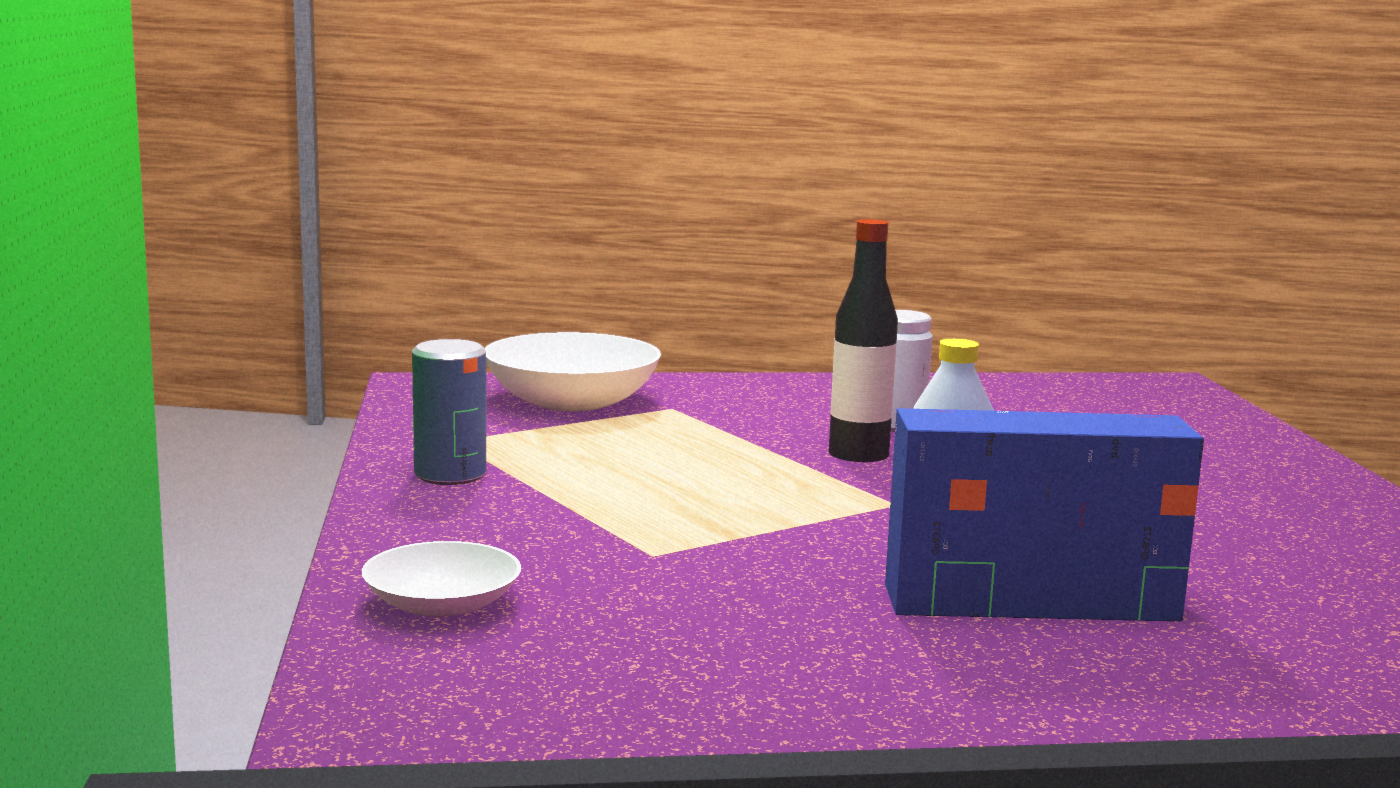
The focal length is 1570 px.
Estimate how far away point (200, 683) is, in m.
2.925
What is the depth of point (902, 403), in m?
1.619
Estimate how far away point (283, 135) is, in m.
4.494
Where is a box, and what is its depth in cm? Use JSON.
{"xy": [1041, 514], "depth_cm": 113.8}
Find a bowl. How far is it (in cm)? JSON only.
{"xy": [441, 577], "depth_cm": 118.4}
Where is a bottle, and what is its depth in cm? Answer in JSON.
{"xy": [864, 354], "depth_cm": 149.8}
